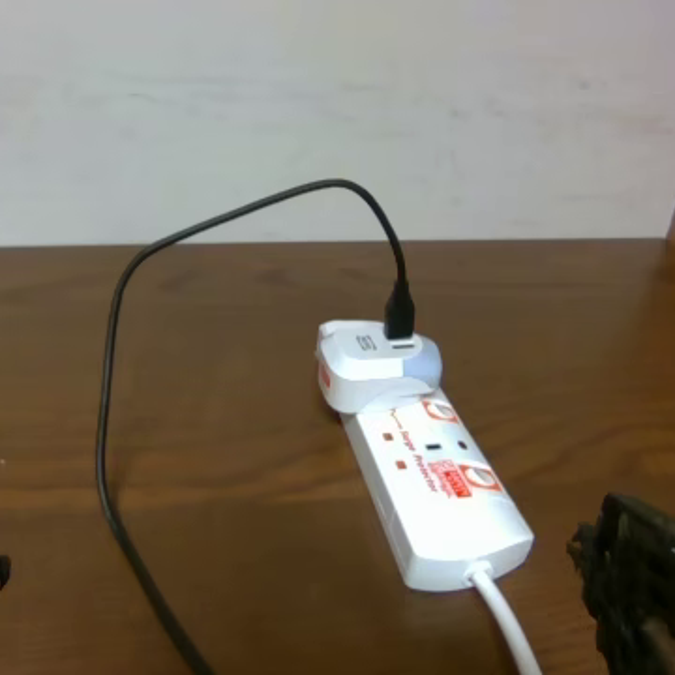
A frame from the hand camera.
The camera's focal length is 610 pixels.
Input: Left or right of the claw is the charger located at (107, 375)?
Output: left
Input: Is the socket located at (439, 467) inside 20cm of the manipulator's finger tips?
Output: no
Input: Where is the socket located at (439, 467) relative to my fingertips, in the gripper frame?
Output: 8.6cm to the right / 12.4cm down / 18.9cm forward
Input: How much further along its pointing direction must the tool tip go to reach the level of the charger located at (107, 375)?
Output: 28.6cm
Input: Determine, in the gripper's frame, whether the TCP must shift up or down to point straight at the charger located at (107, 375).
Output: down
